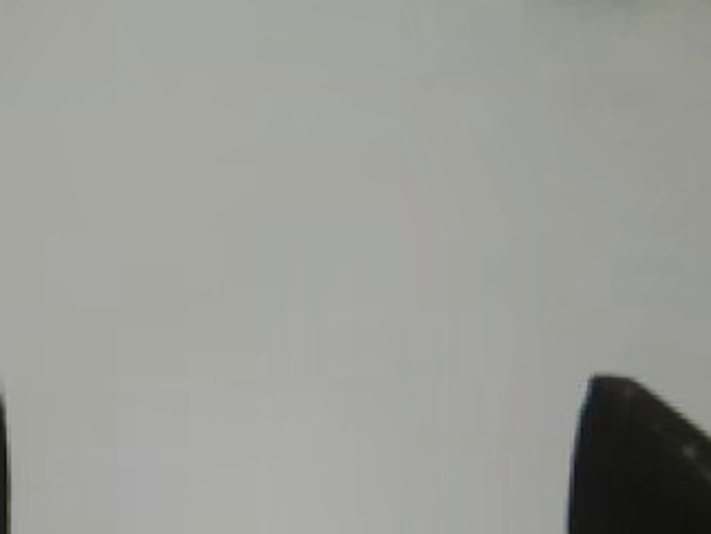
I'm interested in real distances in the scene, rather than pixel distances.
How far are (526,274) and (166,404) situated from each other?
0.479ft

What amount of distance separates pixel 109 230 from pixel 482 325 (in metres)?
0.150

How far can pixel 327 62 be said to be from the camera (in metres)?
0.492

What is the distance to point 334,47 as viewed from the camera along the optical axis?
49.8 centimetres

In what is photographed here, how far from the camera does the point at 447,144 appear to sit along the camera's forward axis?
1.523 feet

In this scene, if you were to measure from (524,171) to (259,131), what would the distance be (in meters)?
0.113

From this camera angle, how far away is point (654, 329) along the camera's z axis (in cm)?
41.3

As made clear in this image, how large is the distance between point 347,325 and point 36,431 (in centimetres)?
11.7

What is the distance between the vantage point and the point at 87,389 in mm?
384

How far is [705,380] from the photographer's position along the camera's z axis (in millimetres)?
401

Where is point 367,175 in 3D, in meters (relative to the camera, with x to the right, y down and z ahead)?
(0.005, -0.038, 0.452)

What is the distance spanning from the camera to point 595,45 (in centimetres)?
50.7

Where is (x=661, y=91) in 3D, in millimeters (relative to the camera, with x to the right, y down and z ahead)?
(135, -78, 490)

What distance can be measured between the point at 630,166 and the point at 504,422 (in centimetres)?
13.8

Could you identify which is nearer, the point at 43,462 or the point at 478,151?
the point at 43,462

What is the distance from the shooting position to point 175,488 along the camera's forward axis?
36.5cm

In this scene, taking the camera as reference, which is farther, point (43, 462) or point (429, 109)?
point (429, 109)

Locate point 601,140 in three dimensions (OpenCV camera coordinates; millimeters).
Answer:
(105, -55, 470)

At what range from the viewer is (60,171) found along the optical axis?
445 mm

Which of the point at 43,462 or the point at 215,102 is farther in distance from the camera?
the point at 215,102

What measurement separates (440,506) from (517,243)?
11.6 cm
